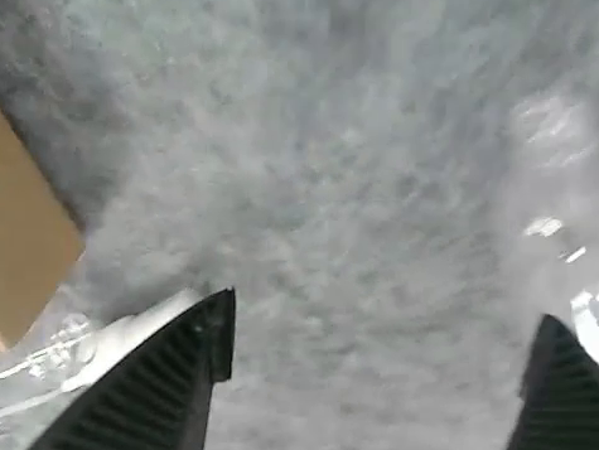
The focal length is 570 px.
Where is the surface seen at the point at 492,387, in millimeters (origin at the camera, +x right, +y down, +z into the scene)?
(70, 59, 213)

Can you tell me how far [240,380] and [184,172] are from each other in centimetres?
8.7

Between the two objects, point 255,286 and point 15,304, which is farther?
point 255,286

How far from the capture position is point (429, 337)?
0.665ft

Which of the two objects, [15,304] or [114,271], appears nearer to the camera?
[15,304]

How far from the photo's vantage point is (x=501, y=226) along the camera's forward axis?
7.08 inches

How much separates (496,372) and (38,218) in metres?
0.162

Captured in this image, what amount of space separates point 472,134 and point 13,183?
0.130 m

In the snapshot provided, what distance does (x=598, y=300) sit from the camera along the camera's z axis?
0.192 metres

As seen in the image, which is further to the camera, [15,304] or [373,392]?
[373,392]

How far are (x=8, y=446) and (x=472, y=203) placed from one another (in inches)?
8.37

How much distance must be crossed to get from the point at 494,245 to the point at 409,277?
0.029 metres

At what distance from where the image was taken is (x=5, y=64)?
0.161 metres

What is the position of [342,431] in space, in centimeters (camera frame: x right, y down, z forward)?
(1.7, 8.2, 22.8)

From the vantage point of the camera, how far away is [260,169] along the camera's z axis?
6.86 inches

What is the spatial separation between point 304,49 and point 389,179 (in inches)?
1.83

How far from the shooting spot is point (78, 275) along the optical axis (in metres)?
0.197

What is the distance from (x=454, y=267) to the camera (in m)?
0.188

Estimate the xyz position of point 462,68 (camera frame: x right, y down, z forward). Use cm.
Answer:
(4.4, -4.2, 15.6)

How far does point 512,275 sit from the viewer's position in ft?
0.618

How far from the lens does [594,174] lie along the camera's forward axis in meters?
0.170
